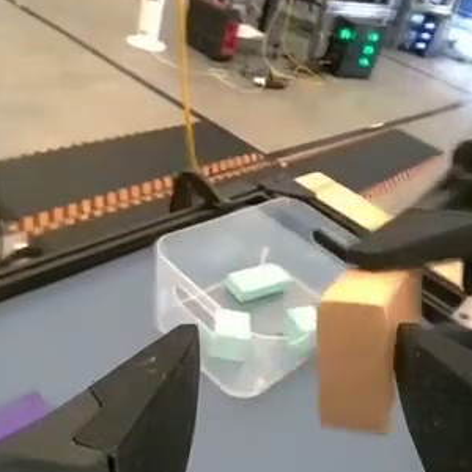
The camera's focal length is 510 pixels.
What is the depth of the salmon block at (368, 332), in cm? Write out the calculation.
Physical size: about 3.8 cm
Opposite edges: (368, 271), (368, 431)
Size in pixels = 431 - 271 = 160 px
Distance from the camera = focal length * physical size / size in pixels = 510 * 3.8 / 160 = 12.1 cm
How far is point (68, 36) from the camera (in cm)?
363.8
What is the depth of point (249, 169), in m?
2.667
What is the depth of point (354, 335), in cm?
11.0
